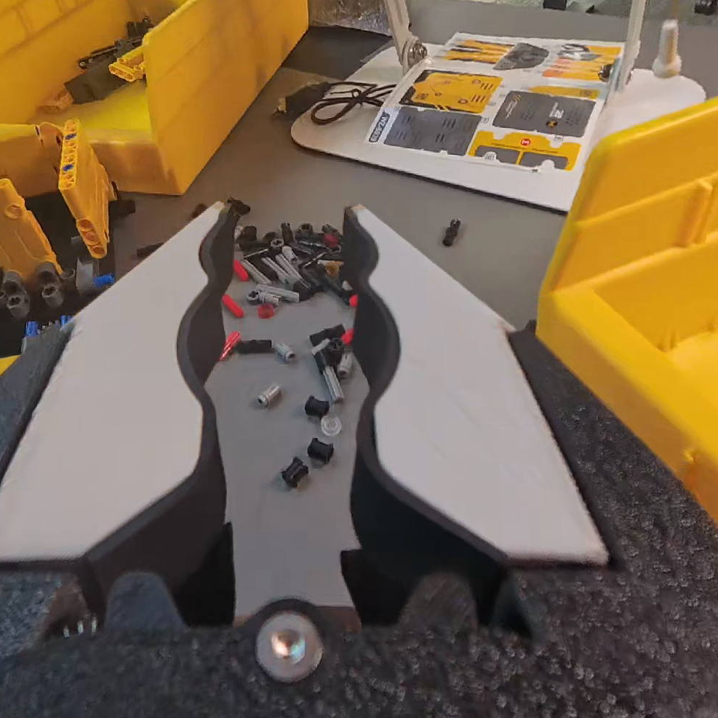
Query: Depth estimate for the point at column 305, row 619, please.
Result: 6.1 cm
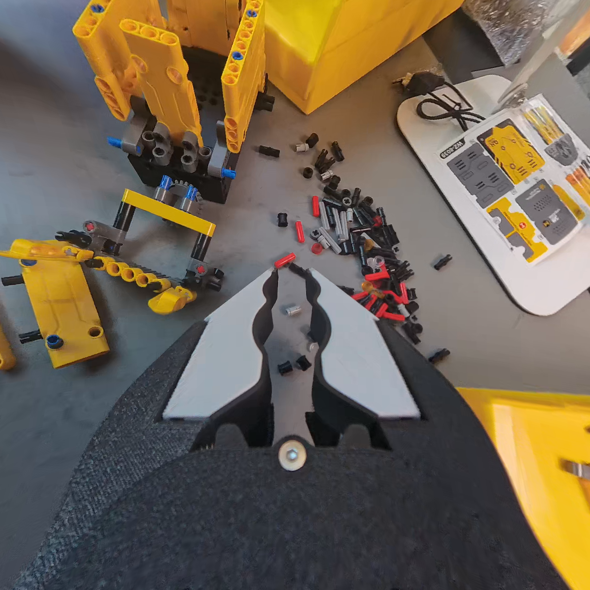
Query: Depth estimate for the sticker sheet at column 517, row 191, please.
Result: 21.7 cm
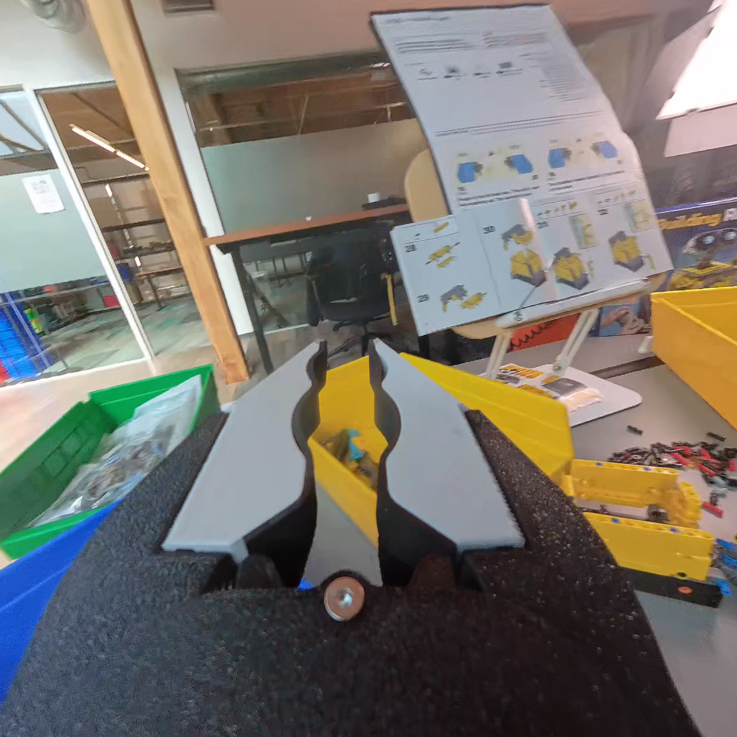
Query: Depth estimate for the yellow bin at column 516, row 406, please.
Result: 38.3 cm
